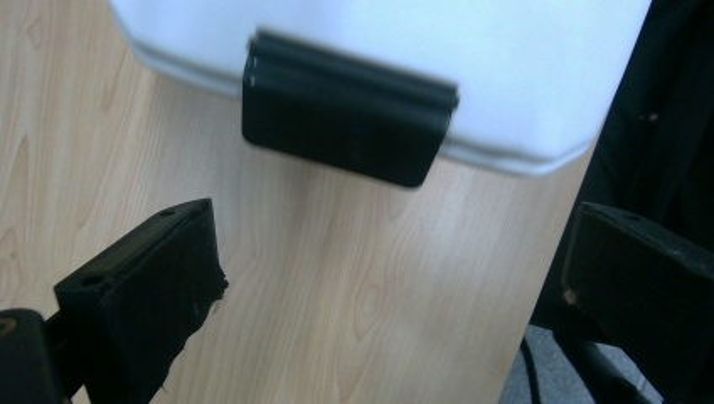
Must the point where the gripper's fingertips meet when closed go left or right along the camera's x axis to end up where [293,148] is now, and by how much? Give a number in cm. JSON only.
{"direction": "left", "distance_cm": 3.2}

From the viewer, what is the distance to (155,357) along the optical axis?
68 millimetres

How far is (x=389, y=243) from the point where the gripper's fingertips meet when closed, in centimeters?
16.8

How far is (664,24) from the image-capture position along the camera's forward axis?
10.92 inches

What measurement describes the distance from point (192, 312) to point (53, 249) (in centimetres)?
28.9

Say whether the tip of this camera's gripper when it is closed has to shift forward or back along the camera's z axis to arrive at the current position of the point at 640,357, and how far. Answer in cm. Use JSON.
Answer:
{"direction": "back", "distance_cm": 4.1}

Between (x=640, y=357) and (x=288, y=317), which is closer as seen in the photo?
(x=640, y=357)

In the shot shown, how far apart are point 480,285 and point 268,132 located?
0.220 meters

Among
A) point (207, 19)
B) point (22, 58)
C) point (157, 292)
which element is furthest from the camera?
point (22, 58)

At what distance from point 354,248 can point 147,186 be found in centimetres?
16.4

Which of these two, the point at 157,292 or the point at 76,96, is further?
the point at 76,96

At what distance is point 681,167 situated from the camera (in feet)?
0.868

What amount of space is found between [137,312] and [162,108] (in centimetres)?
24.6

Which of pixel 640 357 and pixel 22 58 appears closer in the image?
pixel 640 357

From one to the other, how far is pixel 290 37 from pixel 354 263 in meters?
0.193

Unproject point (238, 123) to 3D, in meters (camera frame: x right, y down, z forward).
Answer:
(-0.087, -0.058, 0.268)

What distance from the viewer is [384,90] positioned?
0.118m

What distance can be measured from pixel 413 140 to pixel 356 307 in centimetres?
19.8

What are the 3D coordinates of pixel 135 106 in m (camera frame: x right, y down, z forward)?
(-0.163, -0.070, 0.267)

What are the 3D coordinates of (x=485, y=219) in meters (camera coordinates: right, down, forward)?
(0.097, 0.013, 0.275)

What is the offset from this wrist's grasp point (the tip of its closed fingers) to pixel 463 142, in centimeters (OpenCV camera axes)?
(2.7, -2.8, 1.1)

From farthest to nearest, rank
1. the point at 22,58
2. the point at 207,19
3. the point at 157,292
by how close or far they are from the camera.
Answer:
the point at 22,58 → the point at 207,19 → the point at 157,292

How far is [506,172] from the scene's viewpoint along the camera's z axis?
134 millimetres

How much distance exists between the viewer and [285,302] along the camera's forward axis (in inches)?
11.34

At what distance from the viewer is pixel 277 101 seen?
0.391 ft

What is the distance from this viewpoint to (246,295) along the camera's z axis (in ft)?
0.945

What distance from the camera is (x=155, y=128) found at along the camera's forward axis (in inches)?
10.61
